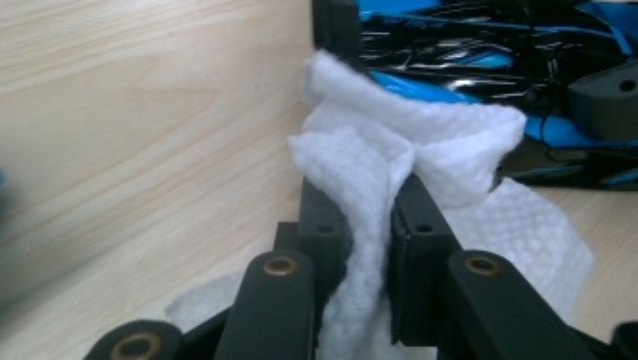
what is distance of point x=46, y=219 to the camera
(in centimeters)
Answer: 10.4 centimeters
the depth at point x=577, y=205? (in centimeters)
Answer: 13.3 centimeters
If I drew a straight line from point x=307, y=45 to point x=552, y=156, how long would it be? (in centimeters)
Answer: 8.6 centimeters
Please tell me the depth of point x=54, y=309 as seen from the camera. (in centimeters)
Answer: 9.5 centimeters
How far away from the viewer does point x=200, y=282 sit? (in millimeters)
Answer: 103 millimeters
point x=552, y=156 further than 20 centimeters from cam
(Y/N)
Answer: N
